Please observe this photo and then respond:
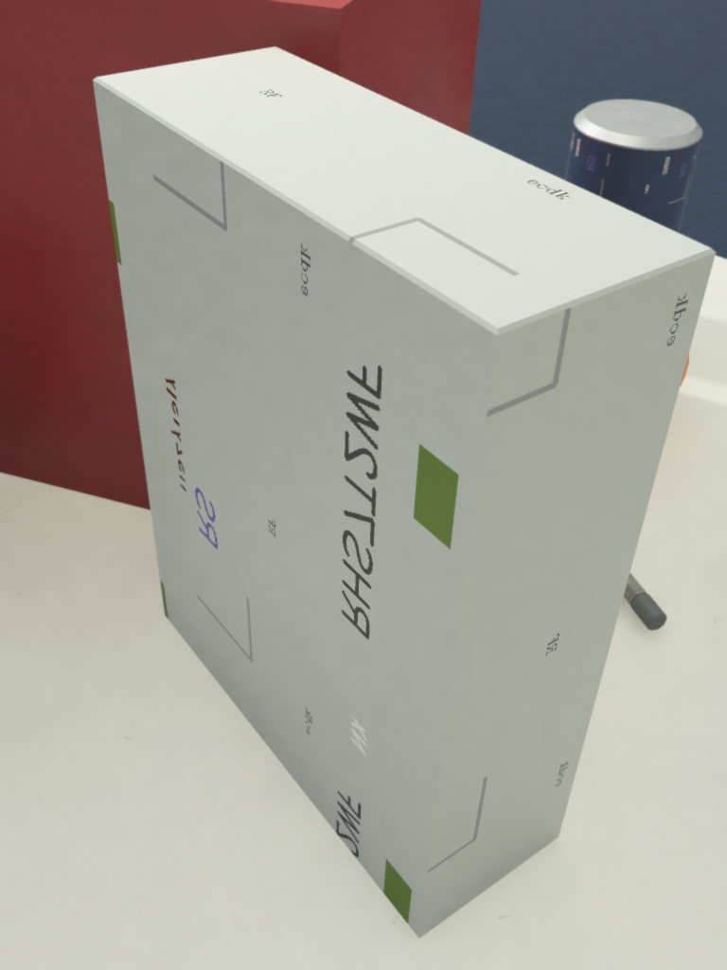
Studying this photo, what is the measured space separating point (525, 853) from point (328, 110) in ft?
0.76

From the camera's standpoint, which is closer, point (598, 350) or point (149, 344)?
point (598, 350)

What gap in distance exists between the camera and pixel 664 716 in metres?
0.37

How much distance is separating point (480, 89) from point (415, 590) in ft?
9.67

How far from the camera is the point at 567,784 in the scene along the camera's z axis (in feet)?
1.02

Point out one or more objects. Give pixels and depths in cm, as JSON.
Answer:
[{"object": "box", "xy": [391, 443], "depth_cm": 21.4}]

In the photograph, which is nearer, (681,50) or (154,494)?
(154,494)

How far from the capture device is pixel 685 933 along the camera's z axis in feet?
1.01

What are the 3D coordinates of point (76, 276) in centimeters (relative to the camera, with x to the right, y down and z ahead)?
(-11.1, -8.1, 38.9)

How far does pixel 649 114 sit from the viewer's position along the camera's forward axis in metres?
0.53

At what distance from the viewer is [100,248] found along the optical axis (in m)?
0.38

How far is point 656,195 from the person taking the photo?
517 mm

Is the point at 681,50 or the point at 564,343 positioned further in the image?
the point at 681,50

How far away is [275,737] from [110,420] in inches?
6.38

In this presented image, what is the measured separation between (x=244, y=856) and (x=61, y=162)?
0.814ft

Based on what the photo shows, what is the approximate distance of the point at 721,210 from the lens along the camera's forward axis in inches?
89.98

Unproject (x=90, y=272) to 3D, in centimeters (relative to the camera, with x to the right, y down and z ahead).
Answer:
(-10.5, -8.2, 38.6)

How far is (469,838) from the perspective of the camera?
0.29 metres
